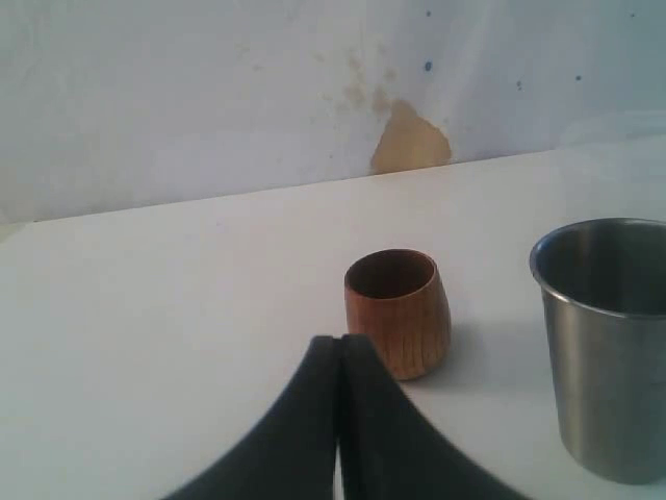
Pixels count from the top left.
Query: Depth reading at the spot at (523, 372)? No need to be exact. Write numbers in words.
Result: Thirty-four centimetres
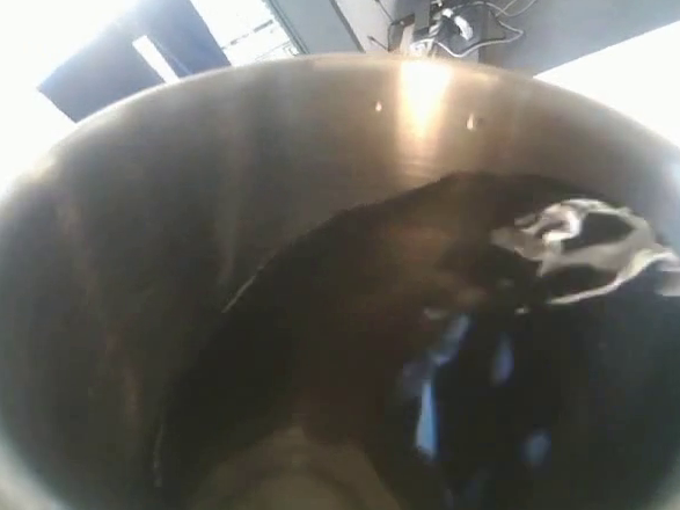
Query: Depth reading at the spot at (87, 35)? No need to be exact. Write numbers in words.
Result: One hundred nine centimetres
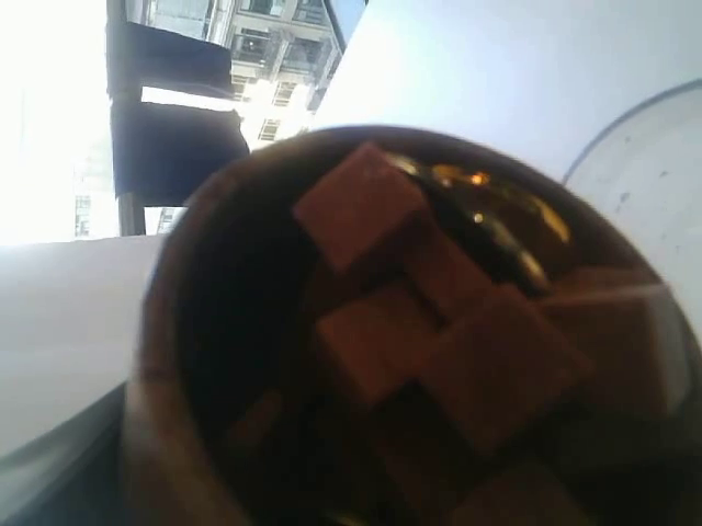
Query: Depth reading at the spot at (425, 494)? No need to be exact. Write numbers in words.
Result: Seven centimetres
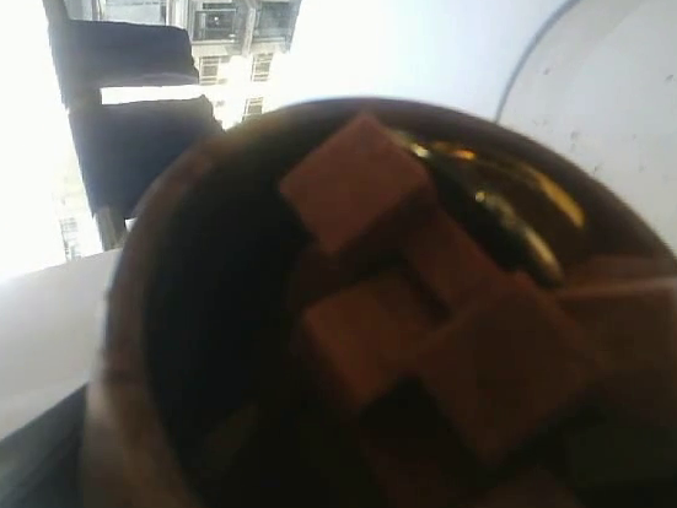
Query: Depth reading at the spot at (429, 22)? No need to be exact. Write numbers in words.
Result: Thirty-nine centimetres
